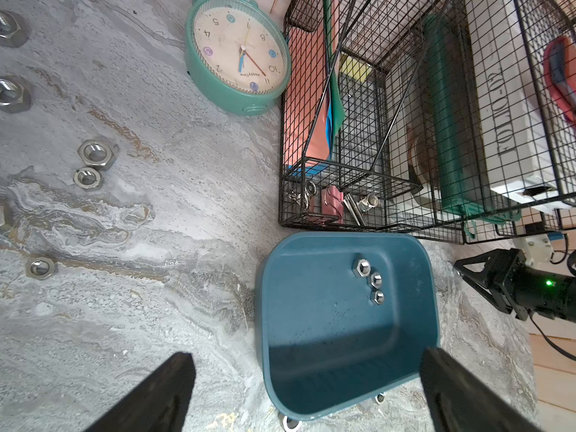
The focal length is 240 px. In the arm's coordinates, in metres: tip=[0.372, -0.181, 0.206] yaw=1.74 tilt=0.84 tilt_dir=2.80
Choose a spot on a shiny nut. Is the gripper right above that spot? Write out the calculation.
Shiny nut: at (360, 267)
Spot straight below the gripper: (222, 310)
Offset right in the image ≈ 0.185 m
Offset up in the image ≈ 0.046 m
Image right, in the arm's axes = (cos(yaw), sin(yaw)) = (cos(1.74), sin(1.74)) = (-0.168, 0.986)
Image up, in the arm's axes = (-sin(yaw), cos(yaw)) = (-0.986, -0.168)
Move = offset right × image right + offset up × image up = 0.185 × (-0.168, 0.986) + 0.046 × (-0.986, -0.168) = (-0.076, 0.175) m
Target = tip + move = (0.372, -0.181) + (-0.076, 0.175) = (0.296, -0.006) m
Distance to move = √((-0.076)² + 0.175²) = 0.191 m
Lined up (within 0.02 m)? 0.191 ≥ 0.02, so no
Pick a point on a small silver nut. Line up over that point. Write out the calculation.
Small silver nut: at (87, 177)
Spot straight below the gripper: (222, 310)
Offset right in the image ≈ -0.129 m
Offset up in the image ≈ 0.116 m
Image right, in the arm's axes = (cos(yaw), sin(yaw)) = (cos(1.74), sin(1.74)) = (-0.168, 0.986)
Image up, in the arm's axes = (-sin(yaw), cos(yaw)) = (-0.986, -0.168)
Move = offset right × image right + offset up × image up = -0.129 × (-0.168, 0.986) + 0.116 × (-0.986, -0.168) = (-0.093, -0.147) m
Target = tip + move = (0.372, -0.181) + (-0.093, -0.147) = (0.279, -0.328) m
Distance to move = √((-0.093)² + (-0.147)²) = 0.174 m
Lined up already (within 0.02 m)? 0.174 ≥ 0.02, so no
